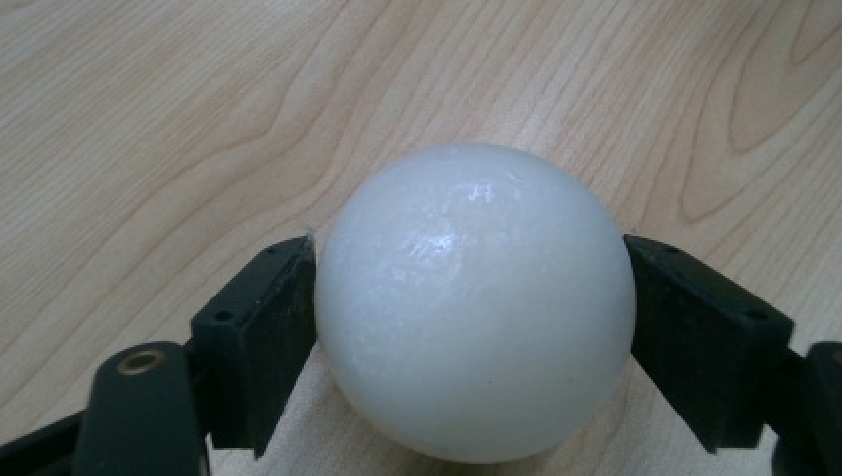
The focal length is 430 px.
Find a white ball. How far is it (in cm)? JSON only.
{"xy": [475, 280], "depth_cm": 6.8}
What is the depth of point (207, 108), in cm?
13.7
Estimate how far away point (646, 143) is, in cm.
12.7
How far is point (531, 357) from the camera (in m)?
0.067
